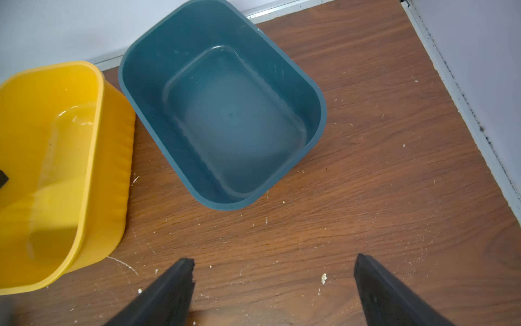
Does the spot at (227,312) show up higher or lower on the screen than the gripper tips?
Lower.
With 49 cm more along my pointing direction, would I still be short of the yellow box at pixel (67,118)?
No.
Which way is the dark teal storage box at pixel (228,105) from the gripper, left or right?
Left.
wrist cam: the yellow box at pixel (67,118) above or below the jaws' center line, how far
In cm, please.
Up by 1.9 cm.
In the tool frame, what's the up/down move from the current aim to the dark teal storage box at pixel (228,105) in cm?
Up by 3.9 cm.
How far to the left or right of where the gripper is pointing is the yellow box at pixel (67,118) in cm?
Left by 31.8 cm.
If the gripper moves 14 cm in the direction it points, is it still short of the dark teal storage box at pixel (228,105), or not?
Yes.
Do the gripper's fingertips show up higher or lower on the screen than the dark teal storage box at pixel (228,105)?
Lower.
